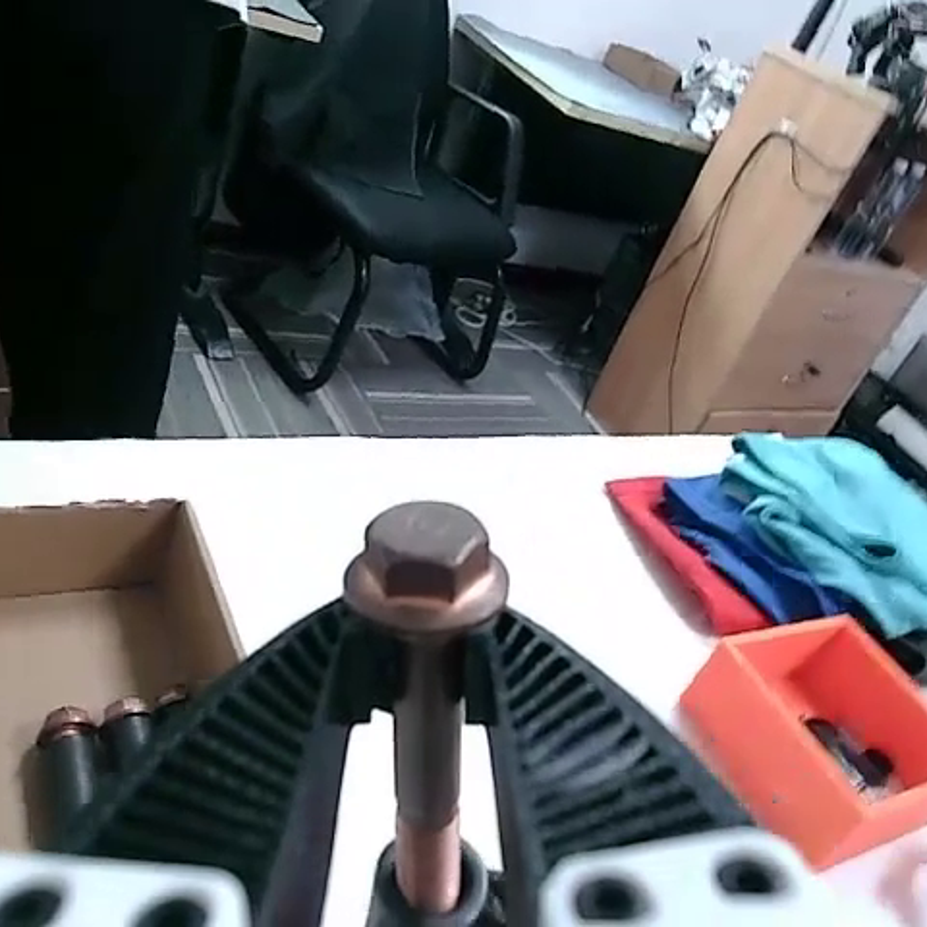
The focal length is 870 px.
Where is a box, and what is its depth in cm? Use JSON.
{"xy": [814, 810], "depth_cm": 39.0}
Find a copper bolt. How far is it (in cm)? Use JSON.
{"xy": [427, 580], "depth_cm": 10.9}
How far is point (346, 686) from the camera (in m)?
0.109
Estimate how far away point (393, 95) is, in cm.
179.3
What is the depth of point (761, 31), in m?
2.468
